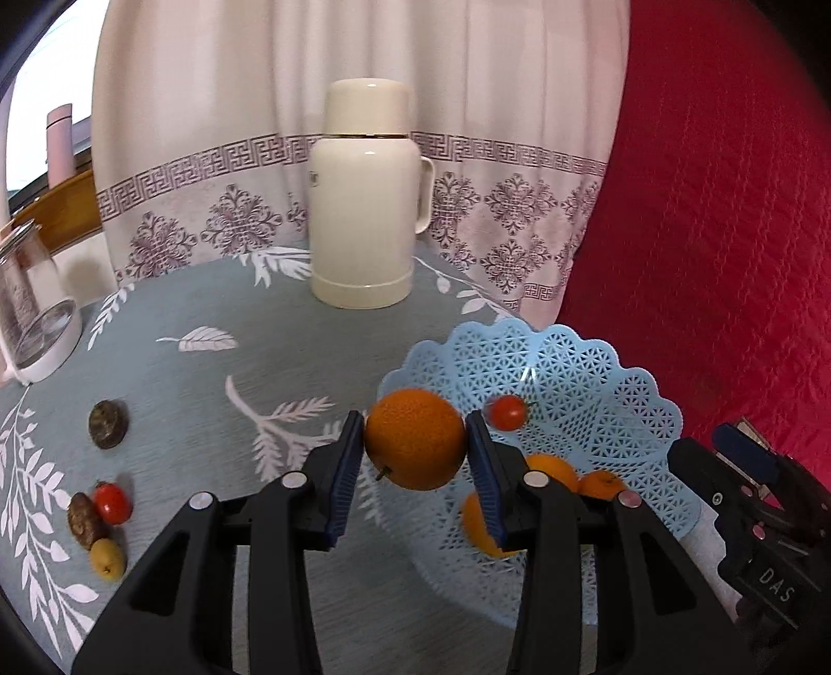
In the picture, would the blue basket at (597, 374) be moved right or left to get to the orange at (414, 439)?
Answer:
Left.
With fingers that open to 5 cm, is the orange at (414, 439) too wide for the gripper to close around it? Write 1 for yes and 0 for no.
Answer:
0
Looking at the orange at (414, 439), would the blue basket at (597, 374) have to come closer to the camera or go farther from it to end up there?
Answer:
Closer.
